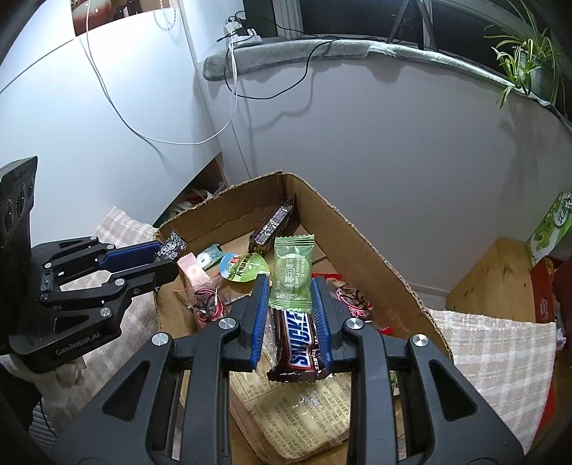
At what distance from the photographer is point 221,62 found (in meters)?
0.431

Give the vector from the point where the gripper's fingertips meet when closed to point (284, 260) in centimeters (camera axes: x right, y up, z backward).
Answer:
(-0.3, 1.6, 0.0)

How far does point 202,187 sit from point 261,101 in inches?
15.79

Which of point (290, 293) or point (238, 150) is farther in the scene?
point (238, 150)

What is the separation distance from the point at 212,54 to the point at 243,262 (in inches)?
25.15

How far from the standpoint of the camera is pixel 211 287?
18.7 cm

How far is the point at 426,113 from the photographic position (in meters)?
0.359

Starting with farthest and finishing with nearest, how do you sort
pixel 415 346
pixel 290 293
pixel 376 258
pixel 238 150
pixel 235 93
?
pixel 238 150, pixel 235 93, pixel 376 258, pixel 290 293, pixel 415 346

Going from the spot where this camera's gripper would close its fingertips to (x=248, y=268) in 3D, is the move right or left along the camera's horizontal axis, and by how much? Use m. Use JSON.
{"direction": "left", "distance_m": 0.038}

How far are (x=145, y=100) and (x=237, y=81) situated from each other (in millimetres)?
243

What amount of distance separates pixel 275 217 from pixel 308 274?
118mm

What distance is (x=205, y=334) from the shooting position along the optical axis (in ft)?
0.224

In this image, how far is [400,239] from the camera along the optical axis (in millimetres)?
657

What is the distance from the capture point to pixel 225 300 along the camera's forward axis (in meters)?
0.187

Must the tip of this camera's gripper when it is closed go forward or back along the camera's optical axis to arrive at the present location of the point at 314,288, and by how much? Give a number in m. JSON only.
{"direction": "back", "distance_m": 0.024}

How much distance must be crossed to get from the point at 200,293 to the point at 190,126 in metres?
0.538

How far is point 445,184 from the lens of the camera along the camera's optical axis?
454 millimetres

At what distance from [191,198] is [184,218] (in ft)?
1.904

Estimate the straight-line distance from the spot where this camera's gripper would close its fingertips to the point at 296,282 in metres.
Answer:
0.013

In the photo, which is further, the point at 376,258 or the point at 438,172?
the point at 438,172

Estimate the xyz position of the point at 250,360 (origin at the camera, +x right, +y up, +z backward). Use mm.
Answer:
(-12, -45, -63)

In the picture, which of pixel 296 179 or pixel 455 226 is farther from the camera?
pixel 455 226

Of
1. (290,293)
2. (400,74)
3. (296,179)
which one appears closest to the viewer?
(290,293)

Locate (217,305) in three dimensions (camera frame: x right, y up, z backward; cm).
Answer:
(-5.9, -6.7, -17.2)

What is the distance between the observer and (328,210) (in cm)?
20.0

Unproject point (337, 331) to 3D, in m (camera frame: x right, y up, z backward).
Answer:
(0.018, -0.038, -0.072)

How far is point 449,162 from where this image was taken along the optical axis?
40.9 centimetres
